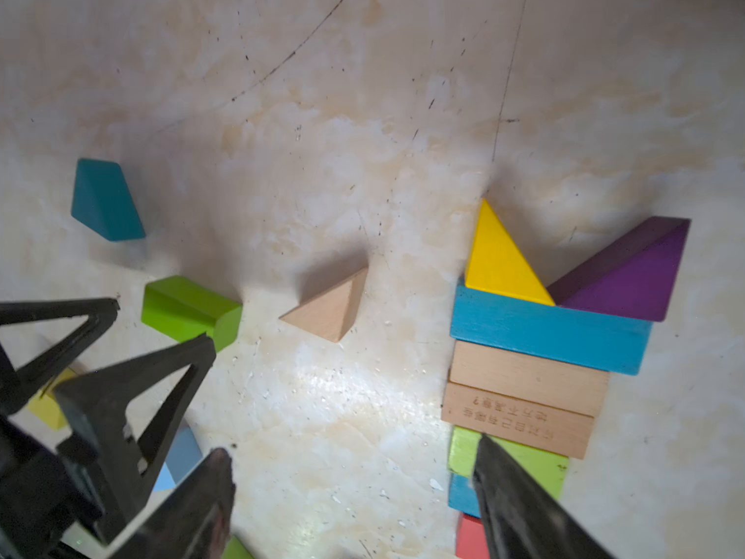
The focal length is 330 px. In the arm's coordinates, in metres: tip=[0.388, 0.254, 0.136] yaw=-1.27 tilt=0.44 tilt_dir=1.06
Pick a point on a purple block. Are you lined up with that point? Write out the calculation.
Purple block: at (622, 283)
Spot straight below the gripper: (416, 335)
Gap right in the picture ≈ 0.094 m
Gap up in the picture ≈ 0.041 m
Picture right, in the arm's axes = (cos(yaw), sin(yaw)) = (cos(-1.27), sin(-1.27)) = (0.296, -0.955)
Picture up, in the arm's axes = (-sin(yaw), cos(yaw)) = (0.955, 0.296)
Move = gap right × picture right + gap up × picture up = 0.094 × (0.296, -0.955) + 0.041 × (0.955, 0.296) = (0.067, -0.078) m
New position = tip + move = (0.388, 0.254) + (0.067, -0.078) = (0.455, 0.176) m
Length of the move = √(0.067² + (-0.078)²) = 0.103 m
Lined up (within 0.02 m)? 0.103 ≥ 0.02, so no
